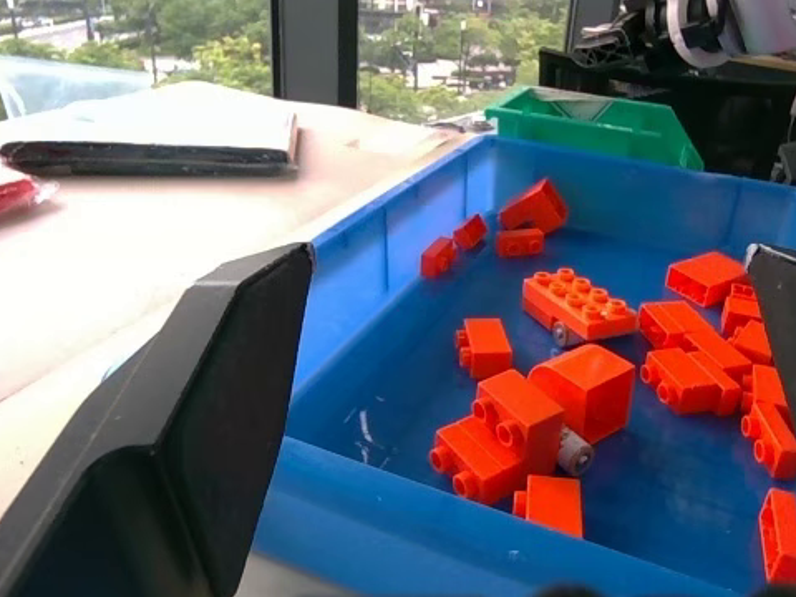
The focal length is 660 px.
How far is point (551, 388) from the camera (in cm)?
27.1
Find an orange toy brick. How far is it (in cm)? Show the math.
Location: (551, 501)
Opposite edges: (513, 502), (580, 508)
Size in the image = sqrt((580 - 513)^2 + (508 - 502)^2) = 67 px
Actual size ≈ 2.3 cm
Distance = focal length * actual size / size in the image = 660 * 2.3 / 67 = 22.7 cm
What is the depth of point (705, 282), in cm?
38.9
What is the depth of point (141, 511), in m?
0.061
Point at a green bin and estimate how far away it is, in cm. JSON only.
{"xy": [566, 123], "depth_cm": 48.8}
